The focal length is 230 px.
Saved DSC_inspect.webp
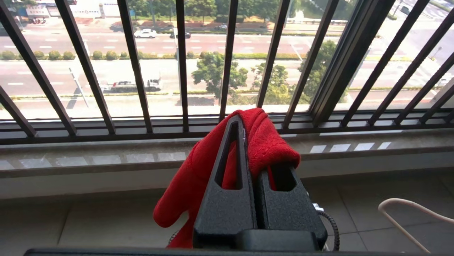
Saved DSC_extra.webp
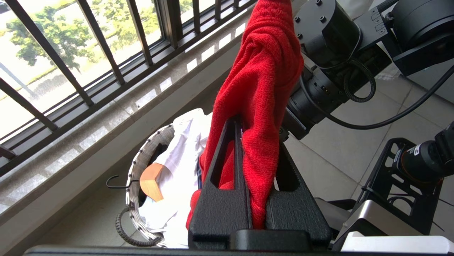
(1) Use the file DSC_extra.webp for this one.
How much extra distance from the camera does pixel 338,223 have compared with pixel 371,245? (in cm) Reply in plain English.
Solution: Roughly 32.1 cm.
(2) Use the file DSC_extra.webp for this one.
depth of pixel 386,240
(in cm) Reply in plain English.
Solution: The camera is 39.9 cm from pixel 386,240.
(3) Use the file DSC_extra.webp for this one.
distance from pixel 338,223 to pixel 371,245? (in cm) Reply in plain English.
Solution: It's about 34.5 cm.
